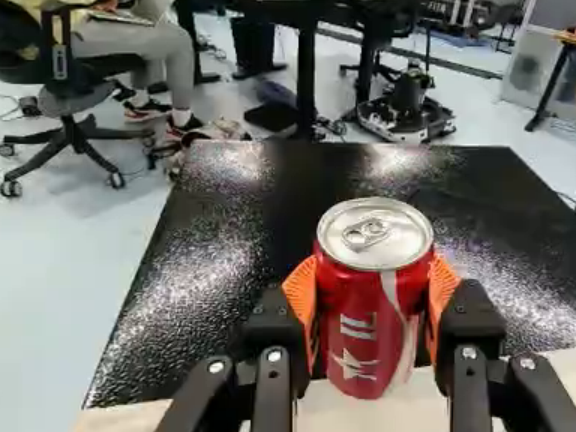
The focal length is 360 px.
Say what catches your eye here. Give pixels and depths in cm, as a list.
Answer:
- can [375,282]: 15.3 cm

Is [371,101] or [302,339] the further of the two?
[371,101]

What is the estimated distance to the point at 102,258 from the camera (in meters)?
1.476

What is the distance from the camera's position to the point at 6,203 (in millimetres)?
1752

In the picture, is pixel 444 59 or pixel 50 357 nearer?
pixel 50 357

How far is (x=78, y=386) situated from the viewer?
109.6 cm

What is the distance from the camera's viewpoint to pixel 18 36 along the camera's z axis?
141.8cm

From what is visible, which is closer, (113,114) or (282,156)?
(282,156)

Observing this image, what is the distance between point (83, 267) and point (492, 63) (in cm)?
468.8

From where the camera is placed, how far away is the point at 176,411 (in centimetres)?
11.8

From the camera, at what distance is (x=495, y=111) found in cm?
278.7

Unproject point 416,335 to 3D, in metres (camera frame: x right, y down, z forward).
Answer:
(0.067, 0.063, 0.181)

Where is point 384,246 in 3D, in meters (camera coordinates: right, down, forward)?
(0.045, 0.014, 0.162)

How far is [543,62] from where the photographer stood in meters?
2.657

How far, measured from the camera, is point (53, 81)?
1542 mm

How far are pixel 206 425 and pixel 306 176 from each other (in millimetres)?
336

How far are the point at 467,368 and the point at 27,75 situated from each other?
72.16 inches

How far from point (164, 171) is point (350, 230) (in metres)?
1.897
